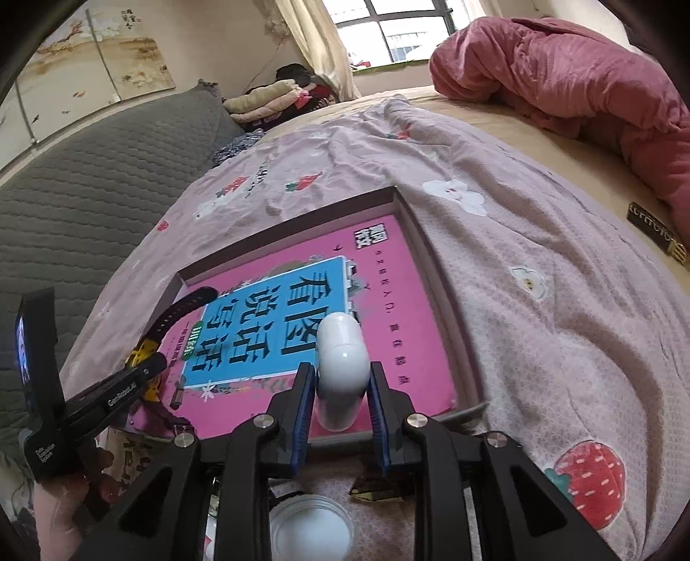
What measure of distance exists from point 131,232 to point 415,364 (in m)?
0.95

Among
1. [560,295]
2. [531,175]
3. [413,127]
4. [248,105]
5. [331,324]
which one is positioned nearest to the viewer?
[331,324]

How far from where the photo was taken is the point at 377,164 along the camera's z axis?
387mm

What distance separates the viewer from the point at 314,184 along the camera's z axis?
39.8 cm

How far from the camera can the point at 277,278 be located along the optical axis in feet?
0.84

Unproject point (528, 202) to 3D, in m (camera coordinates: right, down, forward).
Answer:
(0.181, -0.097, 0.198)

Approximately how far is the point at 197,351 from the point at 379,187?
301 mm

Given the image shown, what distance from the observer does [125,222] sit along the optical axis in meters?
0.64

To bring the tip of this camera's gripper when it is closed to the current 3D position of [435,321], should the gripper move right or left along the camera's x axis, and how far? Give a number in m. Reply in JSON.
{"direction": "right", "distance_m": 0.058}

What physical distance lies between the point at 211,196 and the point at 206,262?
42.8 cm

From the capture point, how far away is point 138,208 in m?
0.69

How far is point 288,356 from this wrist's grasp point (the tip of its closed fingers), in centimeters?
7.0

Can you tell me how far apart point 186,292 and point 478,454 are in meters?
0.36

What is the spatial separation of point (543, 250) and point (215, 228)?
49.5 cm

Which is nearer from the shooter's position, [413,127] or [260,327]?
[260,327]

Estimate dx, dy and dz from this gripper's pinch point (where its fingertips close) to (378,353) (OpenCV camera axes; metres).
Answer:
(0.021, -0.005, 0.034)

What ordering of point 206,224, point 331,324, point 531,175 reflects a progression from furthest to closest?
1. point 206,224
2. point 531,175
3. point 331,324

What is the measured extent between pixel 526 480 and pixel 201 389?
0.23 m

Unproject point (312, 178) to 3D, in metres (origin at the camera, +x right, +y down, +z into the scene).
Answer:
(-0.053, -0.219, 0.429)

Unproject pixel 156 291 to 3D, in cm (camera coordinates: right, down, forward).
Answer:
(-31.1, -1.9, 36.3)

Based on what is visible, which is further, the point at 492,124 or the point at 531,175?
the point at 492,124

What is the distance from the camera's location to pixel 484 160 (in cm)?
26.4

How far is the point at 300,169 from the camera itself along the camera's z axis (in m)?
0.48

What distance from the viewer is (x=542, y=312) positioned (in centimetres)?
14.8

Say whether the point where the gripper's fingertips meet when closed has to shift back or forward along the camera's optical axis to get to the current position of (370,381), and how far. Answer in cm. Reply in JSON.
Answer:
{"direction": "back", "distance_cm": 2.3}

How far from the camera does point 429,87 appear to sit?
42.00 inches
